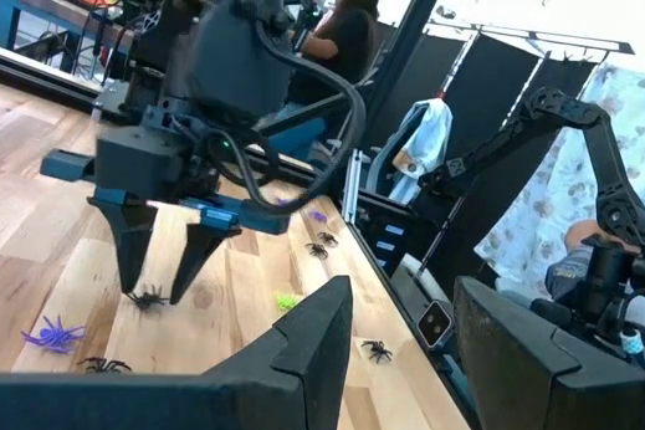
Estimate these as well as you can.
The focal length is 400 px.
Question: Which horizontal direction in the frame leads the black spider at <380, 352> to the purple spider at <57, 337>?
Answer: left

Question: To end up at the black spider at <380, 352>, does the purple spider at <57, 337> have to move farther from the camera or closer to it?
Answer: farther

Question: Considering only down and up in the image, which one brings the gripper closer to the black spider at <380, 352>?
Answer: down

